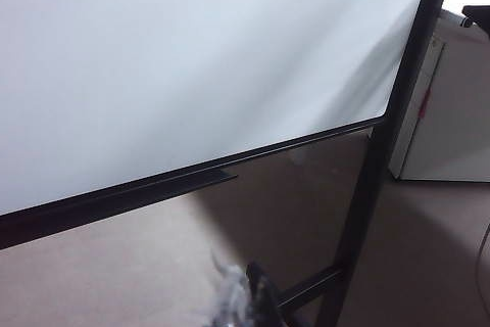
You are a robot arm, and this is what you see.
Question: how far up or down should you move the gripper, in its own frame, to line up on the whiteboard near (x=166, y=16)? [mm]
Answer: down: 49 mm

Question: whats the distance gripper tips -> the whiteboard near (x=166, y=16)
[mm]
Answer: 359 mm

